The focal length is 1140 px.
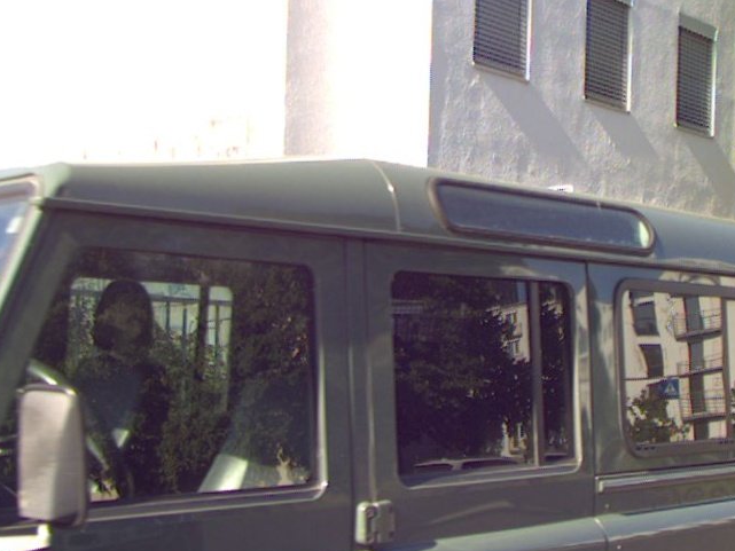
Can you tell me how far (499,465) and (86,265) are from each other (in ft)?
4.18

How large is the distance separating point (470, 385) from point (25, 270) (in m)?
1.50

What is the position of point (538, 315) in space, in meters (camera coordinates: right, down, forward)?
(0.41, 0.10, 2.79)

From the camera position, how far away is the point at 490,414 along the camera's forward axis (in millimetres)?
2947

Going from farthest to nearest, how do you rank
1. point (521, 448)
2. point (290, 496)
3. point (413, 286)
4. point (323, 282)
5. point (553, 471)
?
point (290, 496)
point (521, 448)
point (553, 471)
point (413, 286)
point (323, 282)

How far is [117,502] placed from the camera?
2872 millimetres

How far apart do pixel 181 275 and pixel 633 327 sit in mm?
1348

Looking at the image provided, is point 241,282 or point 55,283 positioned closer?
point 55,283

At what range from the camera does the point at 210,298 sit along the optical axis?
210 cm

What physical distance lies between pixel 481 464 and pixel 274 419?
1544 mm

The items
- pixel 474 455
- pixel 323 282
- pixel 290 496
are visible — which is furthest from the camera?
pixel 290 496

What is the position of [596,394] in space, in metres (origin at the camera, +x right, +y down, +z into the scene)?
(0.58, 0.30, 2.92)

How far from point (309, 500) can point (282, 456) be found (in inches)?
10.5

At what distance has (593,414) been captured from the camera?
288 cm

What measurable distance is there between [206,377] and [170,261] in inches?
12.9

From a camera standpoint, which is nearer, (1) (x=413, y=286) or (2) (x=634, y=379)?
(1) (x=413, y=286)

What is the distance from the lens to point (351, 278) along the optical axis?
237 centimetres

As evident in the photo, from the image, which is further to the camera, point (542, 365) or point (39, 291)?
point (542, 365)

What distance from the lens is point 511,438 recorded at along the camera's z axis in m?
2.95

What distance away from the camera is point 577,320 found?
2873mm

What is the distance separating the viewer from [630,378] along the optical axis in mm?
2980

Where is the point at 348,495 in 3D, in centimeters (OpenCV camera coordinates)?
(-6, 65, 344)

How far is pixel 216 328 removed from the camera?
212 centimetres
